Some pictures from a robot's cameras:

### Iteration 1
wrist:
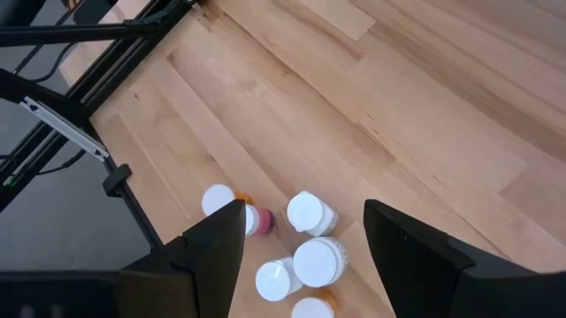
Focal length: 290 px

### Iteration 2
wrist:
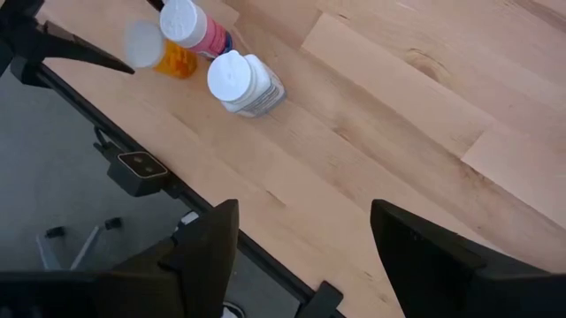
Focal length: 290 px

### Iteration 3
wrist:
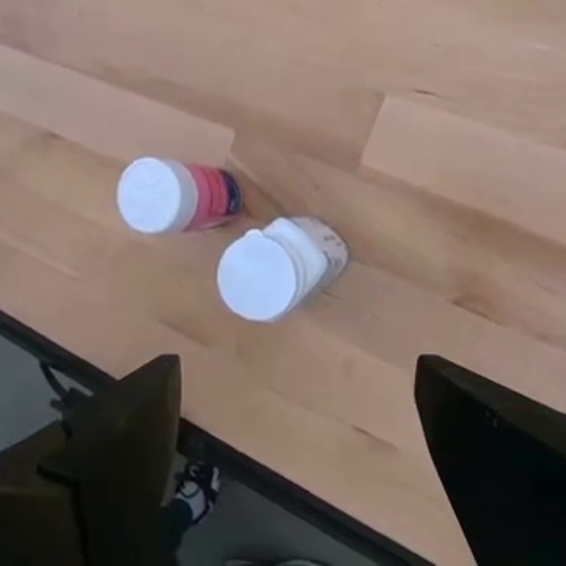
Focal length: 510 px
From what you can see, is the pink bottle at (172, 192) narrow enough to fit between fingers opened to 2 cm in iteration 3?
No.

